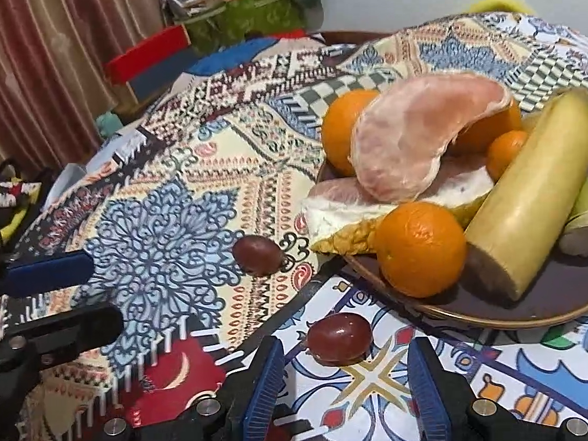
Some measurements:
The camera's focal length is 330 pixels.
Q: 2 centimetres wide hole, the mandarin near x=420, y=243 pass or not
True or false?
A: false
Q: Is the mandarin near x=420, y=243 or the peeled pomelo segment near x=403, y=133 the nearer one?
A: the mandarin
